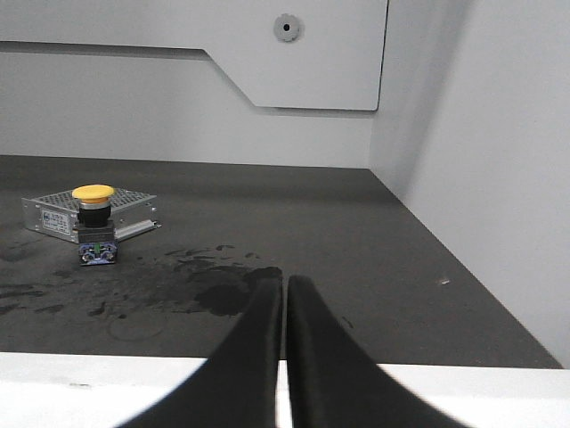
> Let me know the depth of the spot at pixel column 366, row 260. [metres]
0.493 metres
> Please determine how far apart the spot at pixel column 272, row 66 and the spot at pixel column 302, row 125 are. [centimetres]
14.5 centimetres
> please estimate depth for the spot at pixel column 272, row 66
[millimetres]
919 millimetres
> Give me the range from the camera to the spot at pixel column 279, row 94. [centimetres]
93.8 centimetres
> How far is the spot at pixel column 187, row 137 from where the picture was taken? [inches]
38.9 inches
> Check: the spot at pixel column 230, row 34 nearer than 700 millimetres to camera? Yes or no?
No
